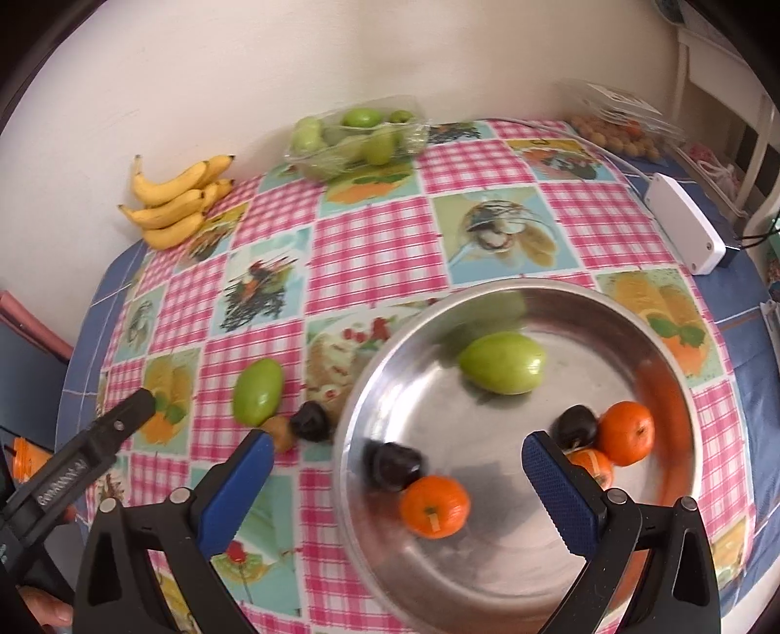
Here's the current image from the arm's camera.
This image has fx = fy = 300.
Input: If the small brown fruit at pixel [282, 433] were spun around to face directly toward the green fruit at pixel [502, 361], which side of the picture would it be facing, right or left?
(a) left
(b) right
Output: b
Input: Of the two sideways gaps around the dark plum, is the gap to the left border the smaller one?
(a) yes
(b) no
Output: b
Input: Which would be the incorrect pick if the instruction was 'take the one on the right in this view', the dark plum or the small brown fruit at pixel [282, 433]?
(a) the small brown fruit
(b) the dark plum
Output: a
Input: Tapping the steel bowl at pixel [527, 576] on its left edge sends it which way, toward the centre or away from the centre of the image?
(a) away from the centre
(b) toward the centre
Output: a
